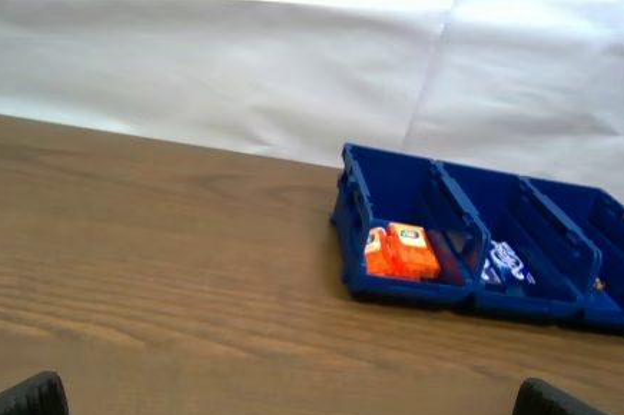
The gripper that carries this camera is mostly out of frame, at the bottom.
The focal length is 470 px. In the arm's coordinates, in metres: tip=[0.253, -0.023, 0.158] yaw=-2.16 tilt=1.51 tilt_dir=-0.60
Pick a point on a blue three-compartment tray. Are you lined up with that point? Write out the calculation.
Blue three-compartment tray: pixel (578, 238)
Spot straight below the gripper: below the image
Error right in the image ≈ 0.258 m
Error up in the image ≈ 0.289 m
Image right, in the arm's axes = (cos(yaw), sin(yaw)) = (cos(-2.16), sin(-2.16)) = (-0.556, -0.831)
Image up, in the arm's axes = (-sin(yaw), cos(yaw)) = (0.831, -0.556)
Move = error right * image right + error up * image up = 0.258 * (-0.556, -0.831) + 0.289 * (0.831, -0.556) = (0.097, -0.375) m
New position = tip + move = (0.253, -0.023) + (0.097, -0.375) = (0.350, -0.398) m
Length of the move = sqrt(0.097^2 + (-0.375)^2) = 0.387 m
Lined up (within 0.02 m)? 0.387 >= 0.02, so no
